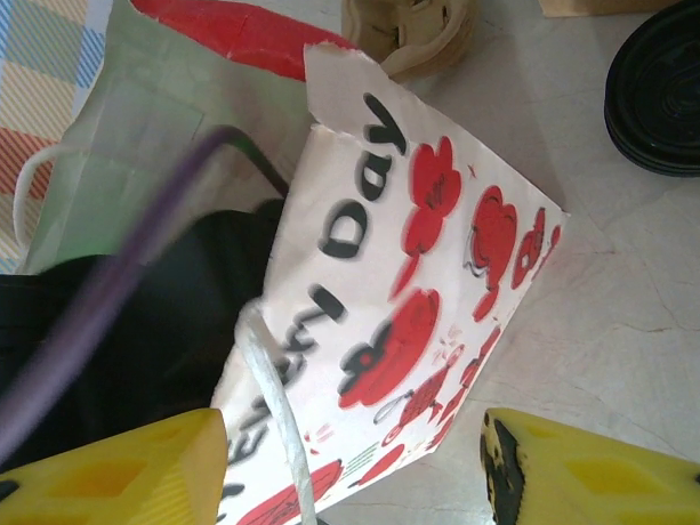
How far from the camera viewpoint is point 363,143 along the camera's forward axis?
11.2cm

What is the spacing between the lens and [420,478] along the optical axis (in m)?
0.36

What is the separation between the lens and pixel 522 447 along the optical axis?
0.236 feet

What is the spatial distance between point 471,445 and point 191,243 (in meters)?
0.29

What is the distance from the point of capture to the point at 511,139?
13.23 inches

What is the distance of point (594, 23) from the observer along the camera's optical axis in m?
0.31

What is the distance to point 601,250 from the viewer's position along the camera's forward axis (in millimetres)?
295

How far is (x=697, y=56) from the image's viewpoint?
9.72 inches

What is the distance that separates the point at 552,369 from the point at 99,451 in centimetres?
29.9

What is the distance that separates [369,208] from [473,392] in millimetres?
258

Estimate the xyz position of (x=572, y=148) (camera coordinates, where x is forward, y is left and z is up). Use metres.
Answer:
(0.310, -0.154, 0.079)

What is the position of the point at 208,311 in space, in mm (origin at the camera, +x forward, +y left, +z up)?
(123, 39, -13)

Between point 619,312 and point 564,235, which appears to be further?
point 564,235

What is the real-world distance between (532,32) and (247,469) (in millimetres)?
349

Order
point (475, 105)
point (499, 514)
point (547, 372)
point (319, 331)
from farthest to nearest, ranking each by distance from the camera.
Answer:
point (475, 105) → point (547, 372) → point (319, 331) → point (499, 514)

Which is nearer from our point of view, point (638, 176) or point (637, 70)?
point (637, 70)

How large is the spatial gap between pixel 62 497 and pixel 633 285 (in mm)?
312

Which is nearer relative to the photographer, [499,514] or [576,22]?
[499,514]

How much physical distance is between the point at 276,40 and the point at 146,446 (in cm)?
10.9

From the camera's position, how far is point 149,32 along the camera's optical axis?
0.533 ft

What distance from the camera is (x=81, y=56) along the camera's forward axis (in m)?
0.65

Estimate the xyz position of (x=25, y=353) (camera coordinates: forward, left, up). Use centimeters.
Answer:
(14.2, 10.4, -2.9)

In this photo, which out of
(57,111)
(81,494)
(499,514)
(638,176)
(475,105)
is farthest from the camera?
(57,111)
